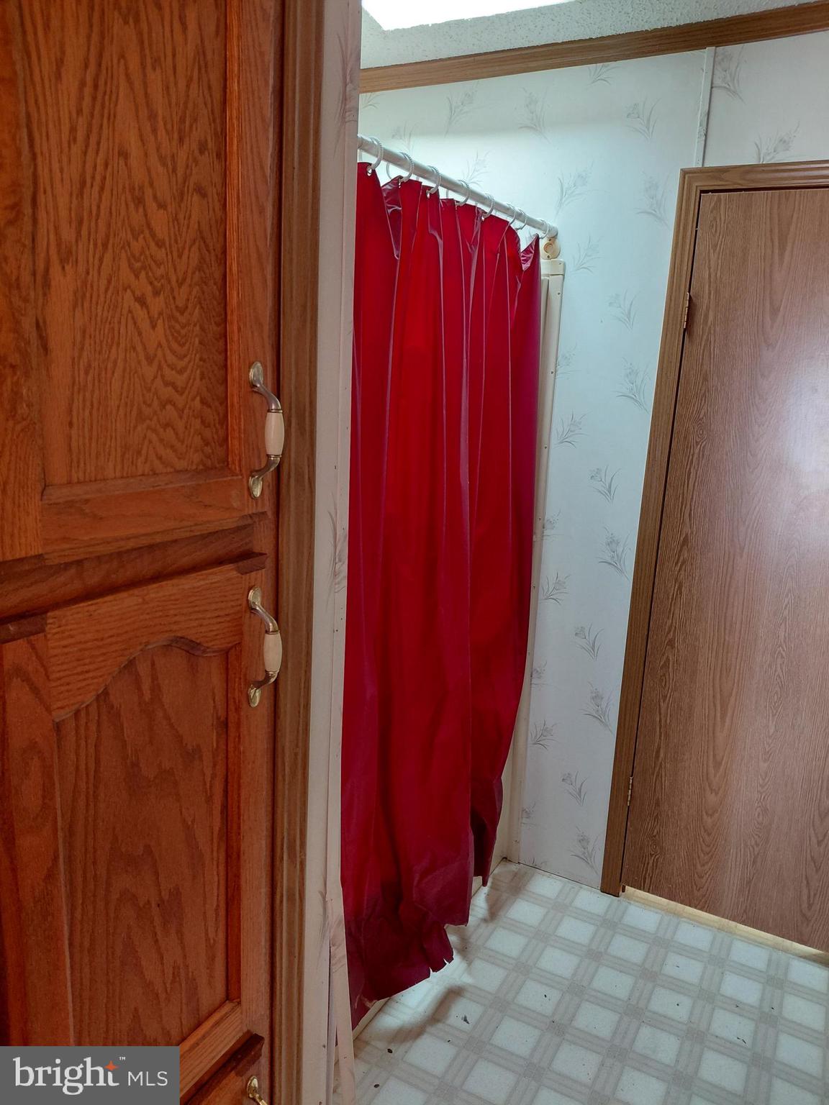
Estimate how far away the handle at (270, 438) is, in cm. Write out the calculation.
Endpoints: (258, 361), (257, 499)
True size ≈ 12.4 cm
Size in pixels = sqrt((258 - 257)^2 + (499 - 361)^2) = 138 px
Focal length ≈ 800 px
Distance from the camera = focal length * true size / size in pixels = 800 * 12.4 / 138 = 71.9 cm
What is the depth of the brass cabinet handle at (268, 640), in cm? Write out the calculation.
Endpoints: (255, 587), (256, 707)
True size ≈ 11.4 cm
Size in pixels = sqrt((256 - 255)^2 + (707 - 587)^2) = 120 px
Distance from the camera = focal length * true size / size in pixels = 800 * 11.4 / 120 = 76.0 cm
